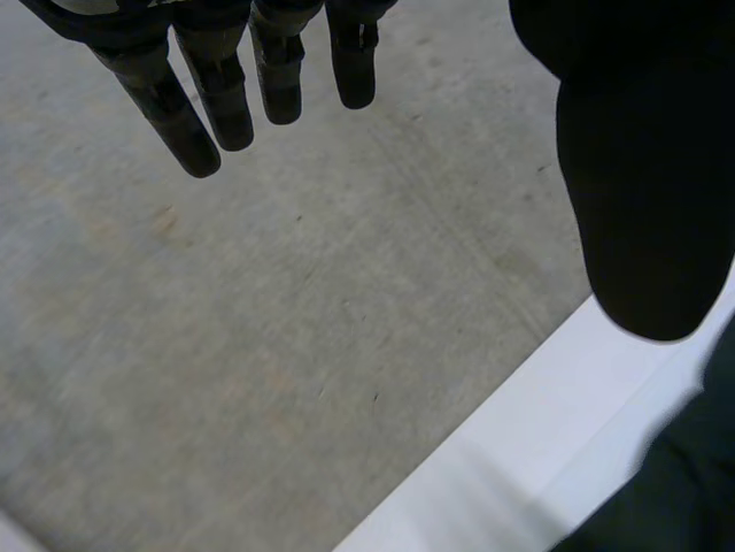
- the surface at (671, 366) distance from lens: 40.4 cm
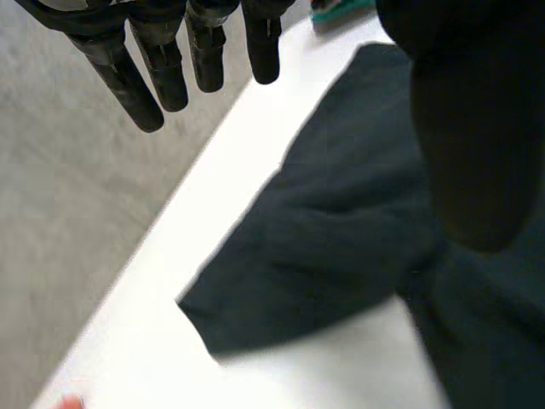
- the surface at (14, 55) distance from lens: 54.3 cm
